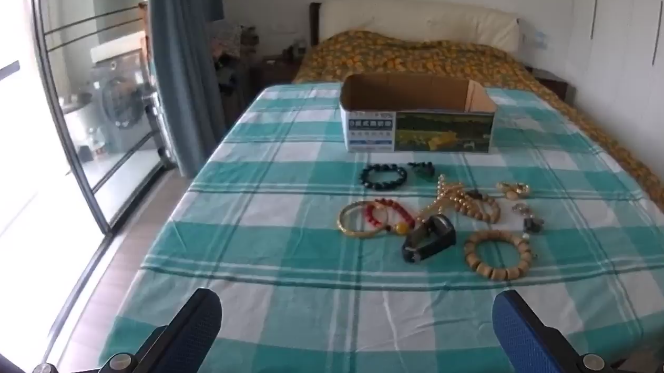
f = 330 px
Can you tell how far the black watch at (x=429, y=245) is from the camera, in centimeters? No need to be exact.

approx. 36 cm

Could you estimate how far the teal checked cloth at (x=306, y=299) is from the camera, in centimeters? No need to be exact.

approx. 33 cm

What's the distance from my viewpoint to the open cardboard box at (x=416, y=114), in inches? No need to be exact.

approx. 21 in

